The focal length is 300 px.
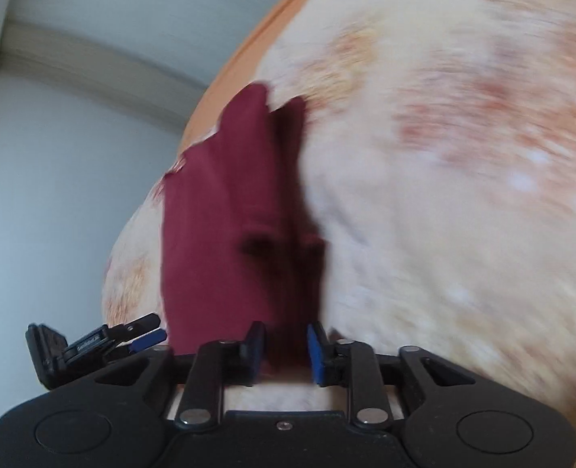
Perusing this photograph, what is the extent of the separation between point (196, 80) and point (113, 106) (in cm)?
75.4

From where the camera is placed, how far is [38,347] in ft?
0.865

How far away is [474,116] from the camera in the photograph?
12.0 centimetres

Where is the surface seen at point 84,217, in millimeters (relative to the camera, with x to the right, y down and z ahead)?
(-1277, -131, 1583)

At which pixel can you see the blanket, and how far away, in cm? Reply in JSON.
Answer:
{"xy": [462, 180], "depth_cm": 11.9}

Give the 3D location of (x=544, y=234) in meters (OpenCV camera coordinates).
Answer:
(0.095, -0.002, 0.082)

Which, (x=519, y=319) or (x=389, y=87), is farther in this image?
(x=389, y=87)

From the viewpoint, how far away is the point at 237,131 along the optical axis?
23.5cm

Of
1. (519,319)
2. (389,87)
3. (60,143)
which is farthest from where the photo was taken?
(60,143)

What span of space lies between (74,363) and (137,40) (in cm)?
239.1

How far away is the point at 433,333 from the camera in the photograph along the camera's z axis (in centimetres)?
11.1

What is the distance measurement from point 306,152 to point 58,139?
2.291m

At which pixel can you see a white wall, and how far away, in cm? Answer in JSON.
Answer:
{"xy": [39, 180], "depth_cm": 144.2}

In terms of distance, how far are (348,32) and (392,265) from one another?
0.803 feet

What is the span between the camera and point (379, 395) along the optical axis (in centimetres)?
6.3

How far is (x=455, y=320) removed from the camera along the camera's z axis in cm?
10.5

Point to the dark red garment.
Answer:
(232,220)

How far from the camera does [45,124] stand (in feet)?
5.262

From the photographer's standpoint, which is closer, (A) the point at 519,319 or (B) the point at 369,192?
(A) the point at 519,319

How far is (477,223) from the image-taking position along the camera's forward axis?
108 millimetres
